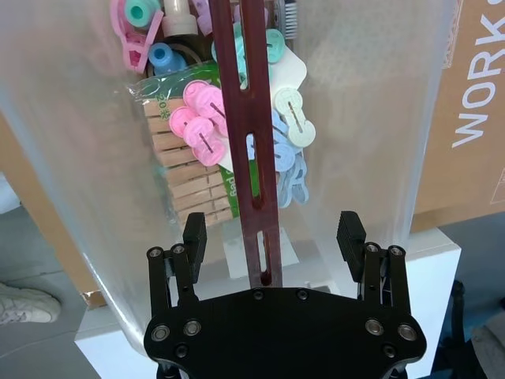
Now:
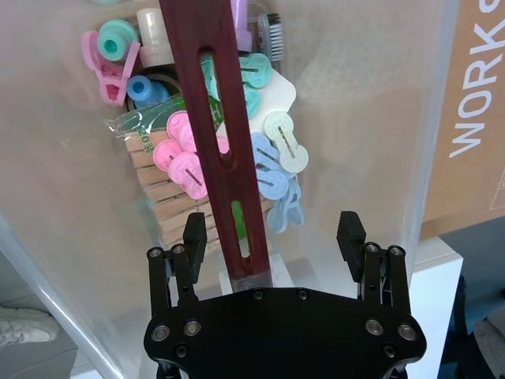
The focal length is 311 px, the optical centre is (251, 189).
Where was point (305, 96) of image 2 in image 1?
[315, 76]
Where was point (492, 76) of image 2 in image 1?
[497, 68]
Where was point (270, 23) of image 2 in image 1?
[285, 1]
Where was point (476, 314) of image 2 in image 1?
[474, 320]
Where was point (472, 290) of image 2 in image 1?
[471, 297]
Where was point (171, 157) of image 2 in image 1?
[186, 123]
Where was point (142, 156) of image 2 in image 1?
[158, 122]
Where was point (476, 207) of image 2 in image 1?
[477, 200]
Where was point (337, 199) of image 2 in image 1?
[339, 180]
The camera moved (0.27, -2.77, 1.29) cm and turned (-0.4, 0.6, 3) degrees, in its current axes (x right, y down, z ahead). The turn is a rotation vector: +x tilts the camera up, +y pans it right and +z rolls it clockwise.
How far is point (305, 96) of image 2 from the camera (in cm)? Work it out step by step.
In image 1: (315, 76)
Lens distortion: small
With the camera's turn undone = (315, 76) rotated by (0.4, -0.6, -3) degrees = (306, 71)
Disparity in y = 71 − 96 = -25 px
Pixels from centre = 71 − 189 = -118 px
Depth = (focal length × move down − pixels from centre × move ahead) / disparity = (311 × (-2.77) − (-118) × 1.29) / (-25) = (-861.47 − (-152.22)) / (-25) = -709.25 / (-25) = 28.4 cm
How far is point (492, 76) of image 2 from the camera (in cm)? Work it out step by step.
In image 1: (497, 68)
Lens distortion: small
With the camera's turn undone = (497, 68) rotated by (0.4, -0.6, -3) degrees = (486, 54)
Disparity in y = 54 − 76 = -22 px
Pixels from centre = 54 − 189 = -135 px
Depth = (focal length × move down − pixels from centre × move ahead) / disparity = (311 × (-2.77) − (-135) × 1.29) / (-22) = (-861.47 − (-174.15)) / (-22) = -687.32 / (-22) = 31.2 cm
